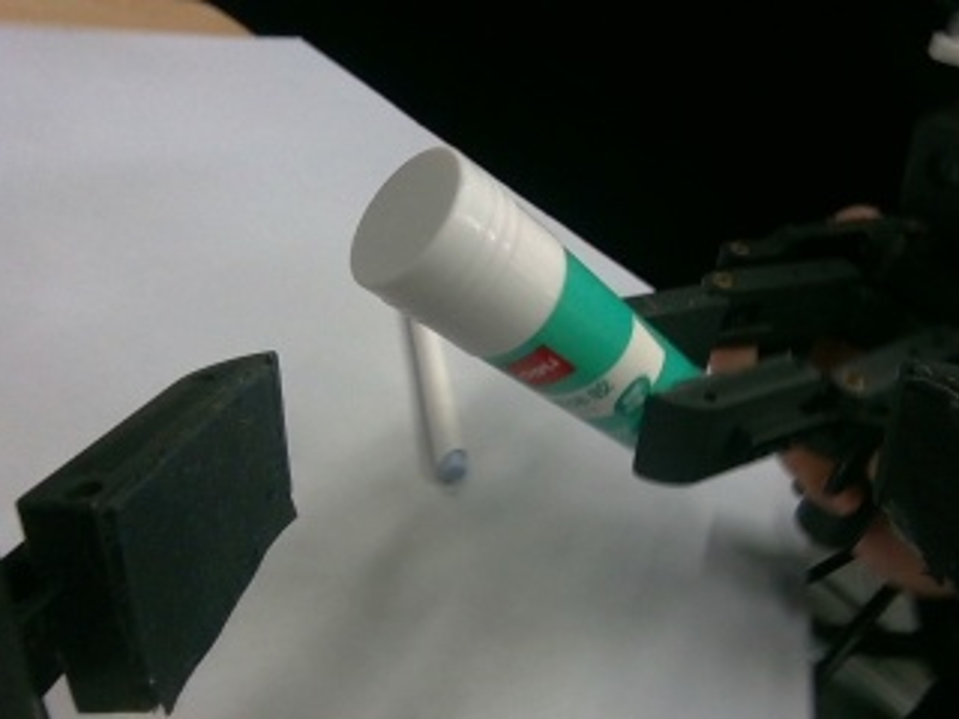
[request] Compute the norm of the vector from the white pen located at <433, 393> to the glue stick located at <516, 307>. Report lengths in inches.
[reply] 6.8 inches
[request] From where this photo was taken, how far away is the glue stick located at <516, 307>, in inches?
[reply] 4.1 inches
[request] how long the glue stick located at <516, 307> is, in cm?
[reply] 6.4 centimetres
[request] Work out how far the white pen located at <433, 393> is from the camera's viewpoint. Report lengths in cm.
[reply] 27.2 centimetres
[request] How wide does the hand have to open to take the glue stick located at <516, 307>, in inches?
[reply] 0.9 inches
